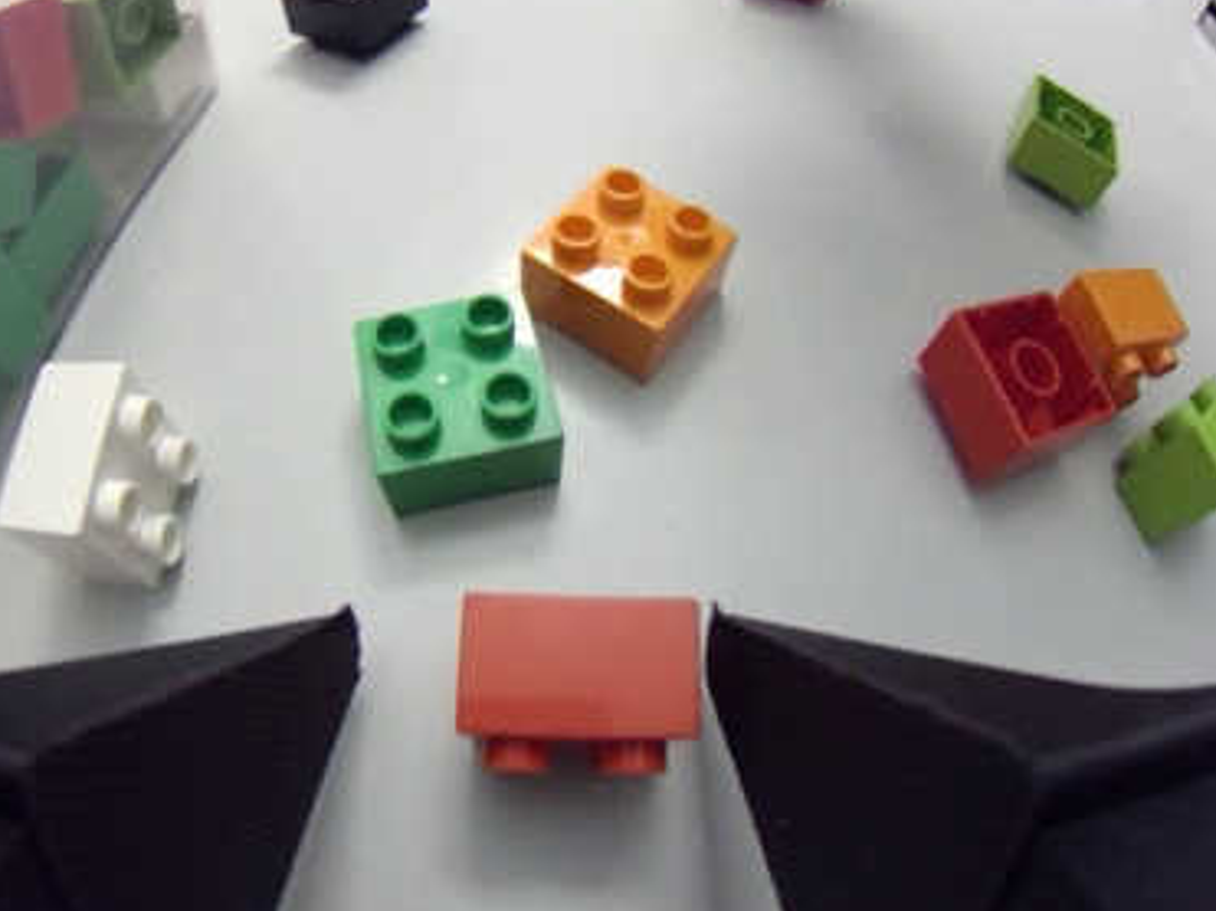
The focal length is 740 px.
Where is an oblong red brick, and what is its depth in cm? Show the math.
Location: (578, 679)
Opposite edges: (456, 682), (699, 689)
Size in the image = sqrt((699 - 456)**2 + (689 - 682)**2) = 243 px
Real size ~ 3.1 cm
Depth = focal length * real size / size in the image = 740 * 3.1 / 243 = 9.4 cm
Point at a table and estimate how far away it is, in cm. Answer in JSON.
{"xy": [827, 99], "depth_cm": 19.0}
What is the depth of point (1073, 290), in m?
0.127
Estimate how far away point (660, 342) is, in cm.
13.6
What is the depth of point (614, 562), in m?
0.131
